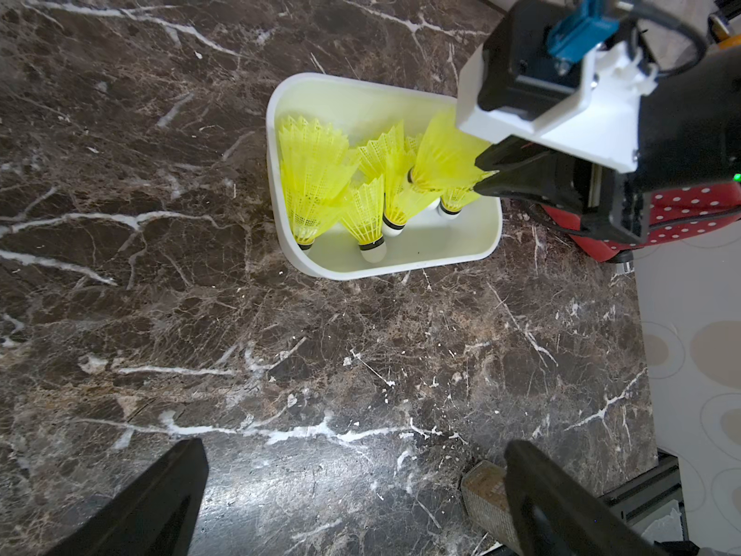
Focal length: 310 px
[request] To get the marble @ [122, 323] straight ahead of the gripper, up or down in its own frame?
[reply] down
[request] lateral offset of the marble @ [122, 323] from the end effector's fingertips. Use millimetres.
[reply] left: 174 millimetres
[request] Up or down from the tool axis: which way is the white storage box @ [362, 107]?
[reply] up
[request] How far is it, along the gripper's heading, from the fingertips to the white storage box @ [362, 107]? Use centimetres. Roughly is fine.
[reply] about 27 centimetres
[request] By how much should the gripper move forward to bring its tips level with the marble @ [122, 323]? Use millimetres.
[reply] about 132 millimetres
